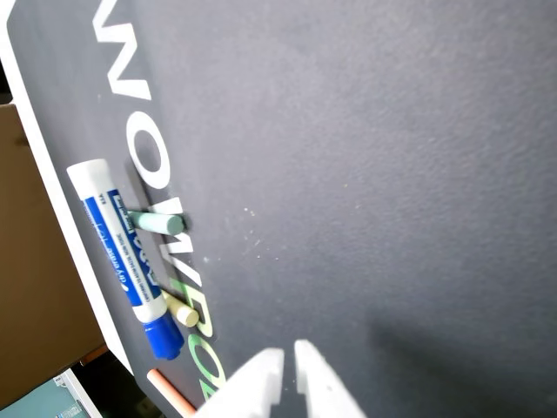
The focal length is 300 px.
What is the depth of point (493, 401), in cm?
7.5
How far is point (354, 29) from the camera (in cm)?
6.8
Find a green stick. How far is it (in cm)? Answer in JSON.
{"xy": [161, 223], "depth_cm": 14.8}
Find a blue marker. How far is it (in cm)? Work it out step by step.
Position in the image: (123, 252)
Edge pixels: (84, 162), (171, 359)
Size in pixels = sqrt((171 - 84)^2 + (359 - 162)^2) = 215 px
Real size: about 11.7 cm
Depth = focal length * real size / size in pixels = 300 * 11.7 / 215 = 16.3 cm
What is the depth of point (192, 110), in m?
0.116
